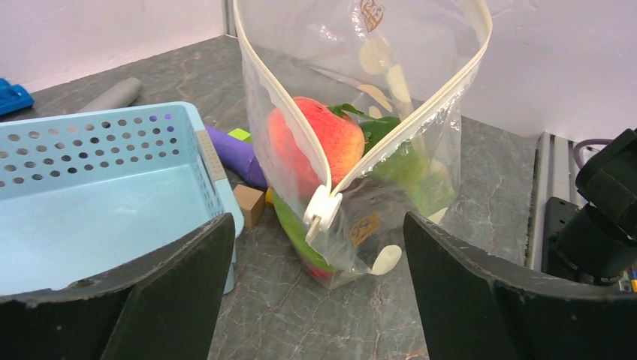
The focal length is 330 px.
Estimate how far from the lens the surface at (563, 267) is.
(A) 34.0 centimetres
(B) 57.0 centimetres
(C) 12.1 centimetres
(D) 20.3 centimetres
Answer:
(A) 34.0 centimetres
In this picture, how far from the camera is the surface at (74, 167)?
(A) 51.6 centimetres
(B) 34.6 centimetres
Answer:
(B) 34.6 centimetres
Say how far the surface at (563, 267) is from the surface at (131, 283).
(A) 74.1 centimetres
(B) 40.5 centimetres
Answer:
(B) 40.5 centimetres
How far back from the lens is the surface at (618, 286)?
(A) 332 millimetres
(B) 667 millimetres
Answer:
(A) 332 millimetres
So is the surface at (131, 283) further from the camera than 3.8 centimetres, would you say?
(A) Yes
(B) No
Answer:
(A) Yes
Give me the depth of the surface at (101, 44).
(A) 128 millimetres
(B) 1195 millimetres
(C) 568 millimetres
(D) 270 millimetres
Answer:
(C) 568 millimetres
